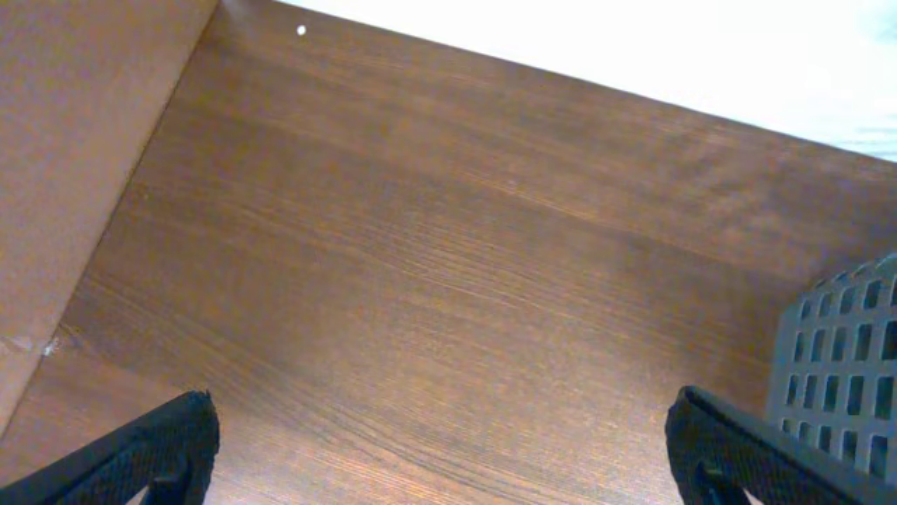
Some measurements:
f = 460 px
left or right from the gripper to the basket located at x=841, y=352 ... right
fingers to the basket located at x=841, y=352 forward along the gripper's pointing direction (centimeters) ... 18.2
